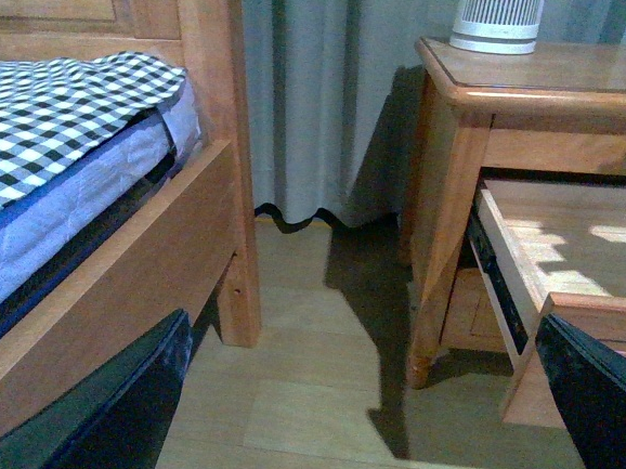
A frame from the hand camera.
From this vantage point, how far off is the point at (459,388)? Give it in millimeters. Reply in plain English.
The point at (459,388) has a depth from the camera of 693 millimetres.
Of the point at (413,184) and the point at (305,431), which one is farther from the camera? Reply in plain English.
Comparing how far the point at (305,431) and the point at (413,184) are from the camera, the farther is the point at (413,184).
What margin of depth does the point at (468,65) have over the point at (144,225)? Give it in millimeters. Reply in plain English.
The additional distance from the camera to the point at (468,65), beyond the point at (144,225), is 165 millimetres.
